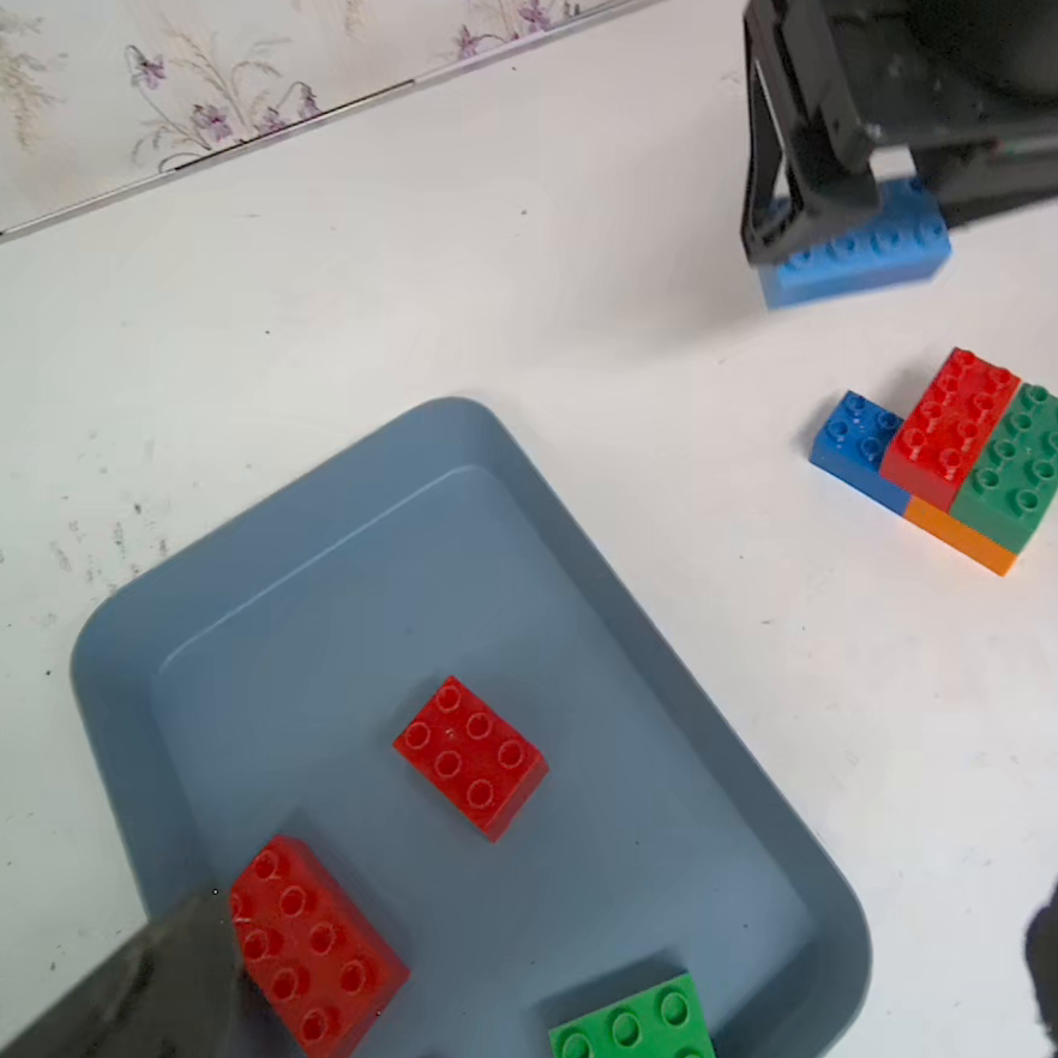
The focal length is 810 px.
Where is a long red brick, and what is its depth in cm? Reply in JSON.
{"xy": [313, 950], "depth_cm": 26.7}
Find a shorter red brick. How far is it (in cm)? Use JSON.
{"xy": [472, 756], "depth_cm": 29.8}
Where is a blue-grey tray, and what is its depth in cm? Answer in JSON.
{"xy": [376, 600], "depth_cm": 35.6}
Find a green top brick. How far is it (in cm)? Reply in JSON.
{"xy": [1023, 464], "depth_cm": 32.9}
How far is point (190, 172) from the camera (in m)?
0.53
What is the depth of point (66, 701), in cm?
34.2
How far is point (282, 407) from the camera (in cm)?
41.7
